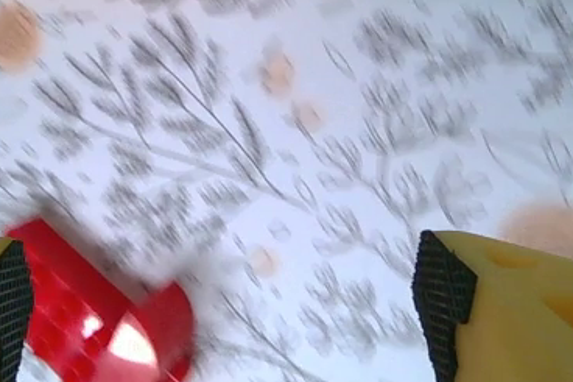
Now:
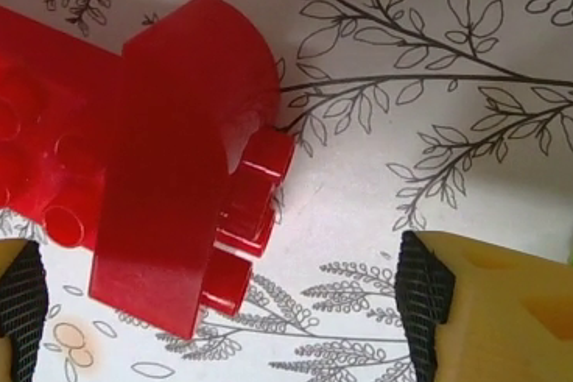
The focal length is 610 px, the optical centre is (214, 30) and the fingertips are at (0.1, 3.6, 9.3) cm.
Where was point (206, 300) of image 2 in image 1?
out of view
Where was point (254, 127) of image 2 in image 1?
[176, 354]
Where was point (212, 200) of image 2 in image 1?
out of view
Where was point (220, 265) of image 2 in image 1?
out of view
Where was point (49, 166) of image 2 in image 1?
[72, 344]
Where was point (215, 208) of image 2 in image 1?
out of view
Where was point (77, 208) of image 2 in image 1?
[80, 371]
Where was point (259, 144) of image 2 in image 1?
[175, 364]
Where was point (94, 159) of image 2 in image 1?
[95, 347]
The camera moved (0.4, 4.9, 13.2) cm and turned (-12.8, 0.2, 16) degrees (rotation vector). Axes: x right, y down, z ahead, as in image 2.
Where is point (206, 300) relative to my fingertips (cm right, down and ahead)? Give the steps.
Match in image 1: out of view, so can't triangulate
Depth by eye ≈ 10.1 cm
Right of the camera = (x − centre x) × depth / focal length = (206 − 214) × 10.1 / 610 = -0.1 cm
Down from the camera = (y − centre y) × depth / focal length = (300 − 30) × 10.1 / 610 = 4.5 cm
From the fingertips = (right, down, depth) − fingertips = (-0.1, 4.5, 10.1) − (0.1, 3.6, 9.3) = (-0.2, 0.9, 0.8) cm
Between the fingers? maybe
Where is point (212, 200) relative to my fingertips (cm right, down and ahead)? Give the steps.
Match in image 1: out of view, so can't triangulate
Depth by eye ≈ 8.9 cm
Right of the camera = (x − centre x) × depth / focal length = (212 − 214) × 8.9 / 610 = 0.0 cm
Down from the camera = (y − centre y) × depth / focal length = (200 − 30) × 8.9 / 610 = 2.5 cm
From the fingertips = (right, down, depth) − fingertips = (0.0, 2.5, 8.9) − (0.1, 3.6, 9.3) = (-0.1, -1.1, -0.4) cm
Between the fingers? maybe
